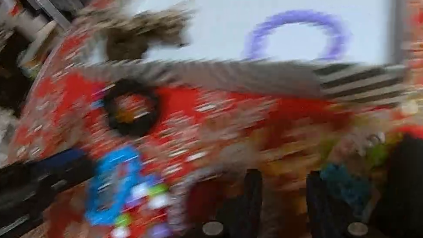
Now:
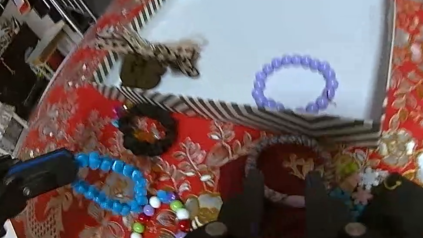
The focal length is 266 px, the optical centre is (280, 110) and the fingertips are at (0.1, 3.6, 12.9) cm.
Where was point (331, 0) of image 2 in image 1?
out of view
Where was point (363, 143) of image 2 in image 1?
[383, 100]
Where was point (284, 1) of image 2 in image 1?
out of view
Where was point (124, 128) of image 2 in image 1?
[108, 110]
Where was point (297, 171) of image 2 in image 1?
[305, 140]
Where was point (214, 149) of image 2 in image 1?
[205, 121]
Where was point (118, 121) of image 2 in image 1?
[103, 103]
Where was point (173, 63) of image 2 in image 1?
[160, 34]
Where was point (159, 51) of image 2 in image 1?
[145, 23]
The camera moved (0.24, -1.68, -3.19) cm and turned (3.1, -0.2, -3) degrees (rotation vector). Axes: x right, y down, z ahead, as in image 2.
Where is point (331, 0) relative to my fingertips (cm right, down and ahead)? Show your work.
Match in image 1: out of view, so can't triangulate
Estimated depth ≈ 27.1 cm
Right of the camera ≈ 5.6 cm
Down from the camera ≈ -12.0 cm
From the fingertips = (right, down, depth) − fingertips = (5.6, -12.0, 27.1) − (0.1, 3.6, 12.9) = (5.5, -15.6, 14.2) cm
Is that point where the fingertips would close? no
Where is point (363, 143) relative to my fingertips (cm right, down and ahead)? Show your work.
Match in image 1: (383, 100)
Lens distortion: too large to triangulate
Estimated depth ≈ 16.7 cm
Right of the camera ≈ 5.4 cm
Down from the camera ≈ 2.2 cm
From the fingertips = (right, down, depth) − fingertips = (5.4, 2.2, 16.7) − (0.1, 3.6, 12.9) = (5.3, -1.4, 3.8) cm
Is that point where the fingertips would close? no
